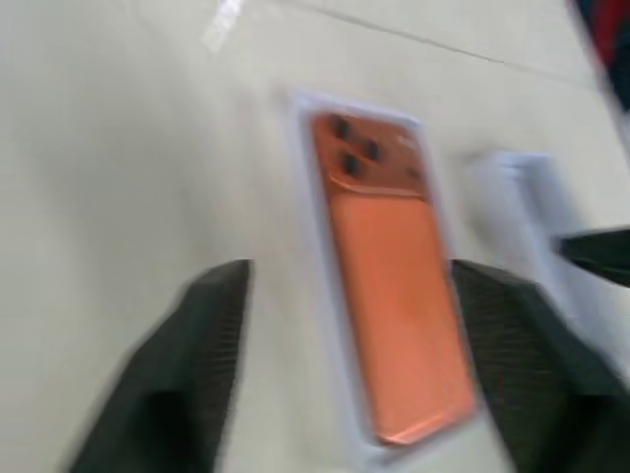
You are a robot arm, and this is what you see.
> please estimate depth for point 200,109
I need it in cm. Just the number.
19
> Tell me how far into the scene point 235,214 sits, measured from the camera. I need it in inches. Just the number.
7
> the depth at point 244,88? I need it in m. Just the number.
0.21
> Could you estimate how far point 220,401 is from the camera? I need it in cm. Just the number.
7
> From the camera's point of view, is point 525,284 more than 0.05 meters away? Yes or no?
yes
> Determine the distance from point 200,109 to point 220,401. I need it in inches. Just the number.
6
